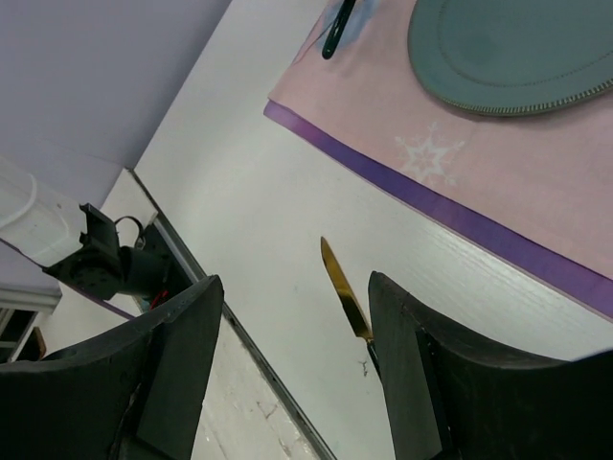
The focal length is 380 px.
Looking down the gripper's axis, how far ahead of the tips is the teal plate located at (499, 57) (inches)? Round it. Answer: Something like 9 in.
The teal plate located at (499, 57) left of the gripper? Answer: No
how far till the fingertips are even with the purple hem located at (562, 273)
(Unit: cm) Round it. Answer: 5 cm from the fingertips.
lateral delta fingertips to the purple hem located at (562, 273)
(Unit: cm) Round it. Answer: About 17 cm right, I think.
